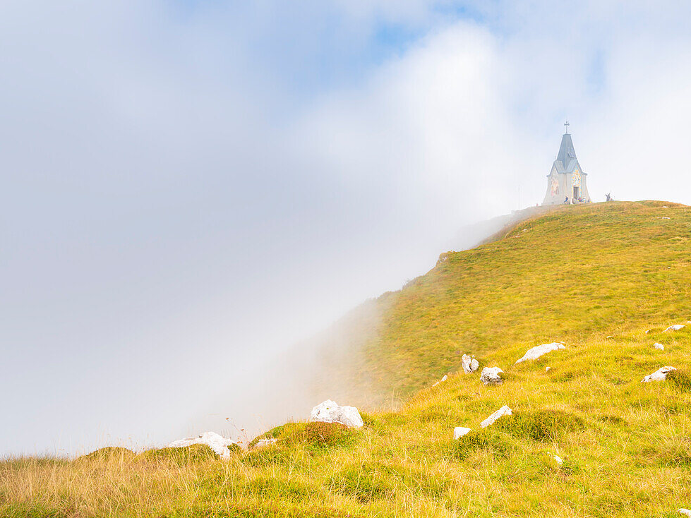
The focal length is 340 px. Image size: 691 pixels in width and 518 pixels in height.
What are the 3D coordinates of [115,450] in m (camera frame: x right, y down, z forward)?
(-6.58, 5.52, 10.11)

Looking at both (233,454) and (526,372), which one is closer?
(233,454)

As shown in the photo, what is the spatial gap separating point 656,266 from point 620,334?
62.2 ft

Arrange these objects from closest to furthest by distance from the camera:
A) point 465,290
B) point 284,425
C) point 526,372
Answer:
point 284,425, point 526,372, point 465,290

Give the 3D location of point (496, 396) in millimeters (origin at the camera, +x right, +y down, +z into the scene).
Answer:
(5632, 5114, 12450)

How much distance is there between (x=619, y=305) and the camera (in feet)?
84.4

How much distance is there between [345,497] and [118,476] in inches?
180

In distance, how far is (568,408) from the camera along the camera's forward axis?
9806mm

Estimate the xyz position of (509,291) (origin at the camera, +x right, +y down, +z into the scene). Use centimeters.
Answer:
(1800, 363, 3651)

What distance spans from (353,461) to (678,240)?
47734 millimetres

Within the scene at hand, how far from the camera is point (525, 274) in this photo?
40290 millimetres

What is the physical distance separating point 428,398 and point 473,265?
38414mm

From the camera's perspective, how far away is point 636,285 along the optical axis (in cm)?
2825

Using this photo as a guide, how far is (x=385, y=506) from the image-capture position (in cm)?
540

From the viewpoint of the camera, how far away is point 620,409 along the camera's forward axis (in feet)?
31.9

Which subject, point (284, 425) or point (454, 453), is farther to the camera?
point (284, 425)

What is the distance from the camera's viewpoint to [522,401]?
1126 centimetres

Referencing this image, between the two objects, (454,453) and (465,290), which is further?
(465,290)

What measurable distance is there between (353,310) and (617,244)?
126 ft

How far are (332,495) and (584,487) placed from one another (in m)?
4.77

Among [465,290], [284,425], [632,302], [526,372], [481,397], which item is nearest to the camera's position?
[284,425]

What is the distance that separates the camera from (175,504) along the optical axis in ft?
17.2

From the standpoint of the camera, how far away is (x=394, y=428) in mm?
10459
